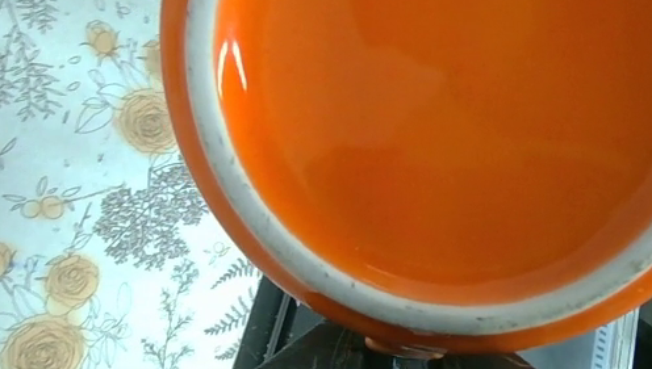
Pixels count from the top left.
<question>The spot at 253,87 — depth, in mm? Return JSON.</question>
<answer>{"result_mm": 100}</answer>
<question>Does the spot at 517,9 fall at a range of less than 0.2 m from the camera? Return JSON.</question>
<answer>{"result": true}</answer>
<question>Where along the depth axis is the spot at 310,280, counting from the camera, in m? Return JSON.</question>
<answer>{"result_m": 0.091}</answer>
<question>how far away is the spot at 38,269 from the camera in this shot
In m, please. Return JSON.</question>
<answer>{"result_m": 0.332}</answer>
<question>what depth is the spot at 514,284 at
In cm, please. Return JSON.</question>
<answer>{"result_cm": 9.0}</answer>
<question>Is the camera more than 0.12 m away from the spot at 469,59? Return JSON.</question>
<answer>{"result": false}</answer>
